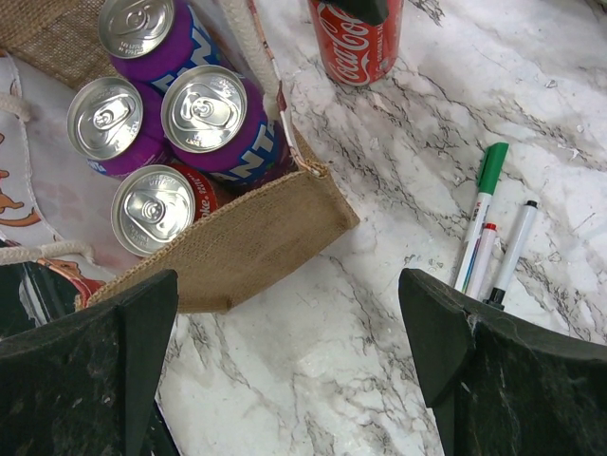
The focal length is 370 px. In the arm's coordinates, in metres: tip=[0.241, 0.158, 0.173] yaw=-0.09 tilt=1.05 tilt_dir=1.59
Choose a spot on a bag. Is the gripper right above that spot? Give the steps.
Bag: pixel (251, 242)
Where the gripper would land: (330, 282)
Gap right in the image ≈ -0.034 m
Gap up in the image ≈ 0.021 m
Image right, in the arm's axes = (cos(yaw), sin(yaw)) = (cos(-0.09), sin(-0.09)) = (0.996, -0.090)
Image up, in the arm's axes = (-sin(yaw), cos(yaw)) = (0.090, 0.996)
Move = gap right × image right + gap up × image up = -0.034 × (0.996, -0.090) + 0.021 × (0.090, 0.996) = (-0.032, 0.024) m
Goal = tip + move = (0.241, 0.158) + (-0.032, 0.024) = (0.209, 0.182) m
Length of the move = √((-0.032)² + 0.024²) = 0.040 m
Lined up (within 0.02 m)? 0.040 ≥ 0.02, so no
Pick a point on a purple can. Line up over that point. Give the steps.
Purple can: pixel (115, 123)
Where the gripper would land: (330, 282)
Gap right in the image ≈ -0.118 m
Gap up in the image ≈ 0.095 m
Image right, in the arm's axes = (cos(yaw), sin(yaw)) = (cos(-0.09), sin(-0.09)) = (0.996, -0.090)
Image up, in the arm's axes = (-sin(yaw), cos(yaw)) = (0.090, 0.996)
Move = gap right × image right + gap up × image up = -0.118 × (0.996, -0.090) + 0.095 × (0.090, 0.996) = (-0.109, 0.105) m
Goal = tip + move = (0.241, 0.158) + (-0.109, 0.105) = (0.132, 0.263) m
Length of the move = √((-0.109)² + 0.105²) = 0.151 m
Lined up before moving (within 0.02 m)? 0.151 ≥ 0.02, so no
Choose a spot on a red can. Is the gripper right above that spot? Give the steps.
Red can: pixel (358, 51)
Where the gripper would land: (330, 282)
Gap right in the image ≈ 0.030 m
Gap up in the image ≈ 0.160 m
Image right, in the arm's axes = (cos(yaw), sin(yaw)) = (cos(-0.09), sin(-0.09)) = (0.996, -0.090)
Image up, in the arm's axes = (-sin(yaw), cos(yaw)) = (0.090, 0.996)
Move = gap right × image right + gap up × image up = 0.030 × (0.996, -0.090) + 0.160 × (0.090, 0.996) = (0.044, 0.157) m
Goal = tip + move = (0.241, 0.158) + (0.044, 0.157) = (0.285, 0.315) m
Length of the move = √(0.044² + 0.157²) = 0.163 m
Lined up (within 0.02 m)? 0.163 ≥ 0.02, so no
